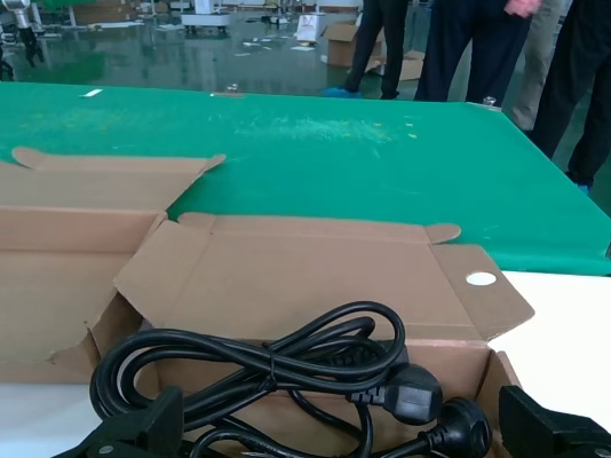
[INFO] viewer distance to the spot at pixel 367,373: 264 mm
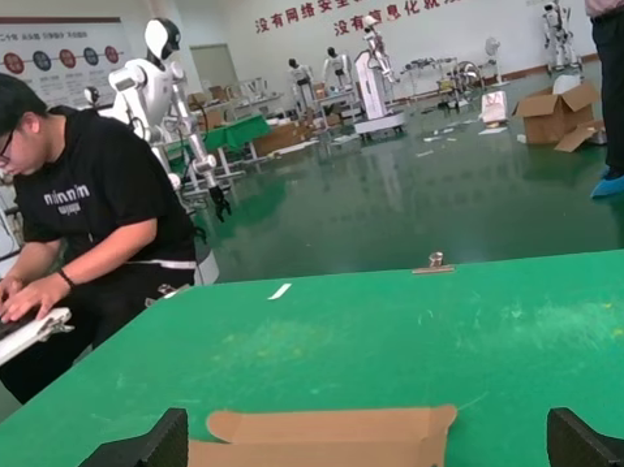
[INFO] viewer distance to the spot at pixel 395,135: 6427 mm
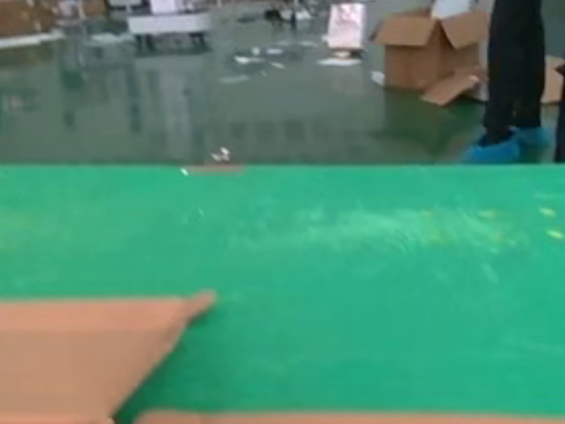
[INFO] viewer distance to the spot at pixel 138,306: 666 mm
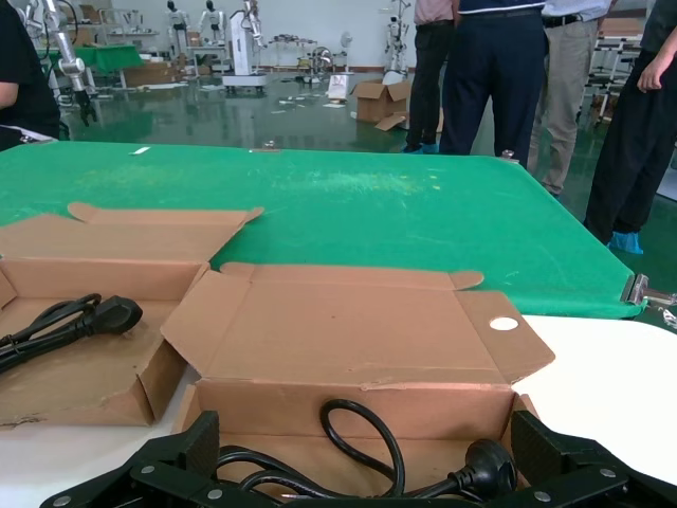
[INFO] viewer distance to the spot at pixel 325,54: 6269 mm
